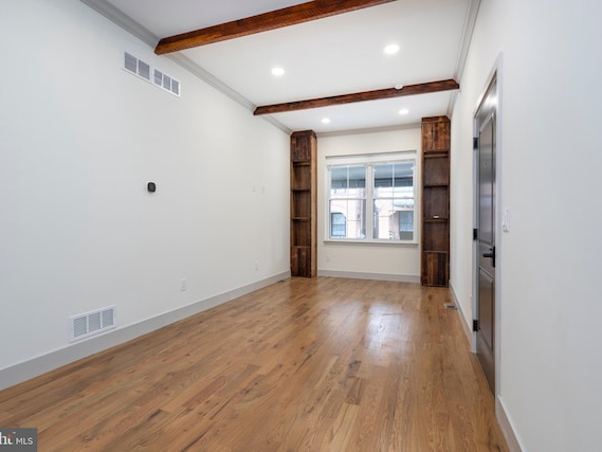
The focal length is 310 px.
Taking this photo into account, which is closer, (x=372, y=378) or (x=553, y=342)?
(x=553, y=342)

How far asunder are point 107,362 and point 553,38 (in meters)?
3.40

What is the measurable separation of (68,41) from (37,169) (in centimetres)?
109

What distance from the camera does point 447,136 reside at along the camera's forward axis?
5389 mm

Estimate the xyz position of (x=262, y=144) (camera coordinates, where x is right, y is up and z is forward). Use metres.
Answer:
(-0.68, 1.45, 5.46)

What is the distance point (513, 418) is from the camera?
1.56 metres

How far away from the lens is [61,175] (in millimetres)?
2440

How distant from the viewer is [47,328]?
2344 millimetres

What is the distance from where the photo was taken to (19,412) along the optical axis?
73.3 inches

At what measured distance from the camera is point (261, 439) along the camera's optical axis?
5.36ft

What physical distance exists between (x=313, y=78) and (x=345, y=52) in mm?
725

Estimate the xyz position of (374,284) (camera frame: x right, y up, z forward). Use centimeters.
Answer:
(136, -108, 571)

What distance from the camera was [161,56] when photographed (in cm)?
337

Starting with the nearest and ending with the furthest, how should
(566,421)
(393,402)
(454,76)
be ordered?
(566,421) < (393,402) < (454,76)

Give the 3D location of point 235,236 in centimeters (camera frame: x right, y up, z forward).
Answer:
(-99, -16, 467)

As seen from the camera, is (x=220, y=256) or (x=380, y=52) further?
(x=220, y=256)

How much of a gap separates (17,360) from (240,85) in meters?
3.81

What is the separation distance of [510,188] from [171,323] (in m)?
3.41

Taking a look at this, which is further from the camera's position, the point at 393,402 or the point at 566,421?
the point at 393,402

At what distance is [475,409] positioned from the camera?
1899mm

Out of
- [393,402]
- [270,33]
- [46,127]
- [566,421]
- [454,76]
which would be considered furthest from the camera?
[454,76]

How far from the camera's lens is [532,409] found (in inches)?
51.7

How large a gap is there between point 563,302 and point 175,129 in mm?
3678
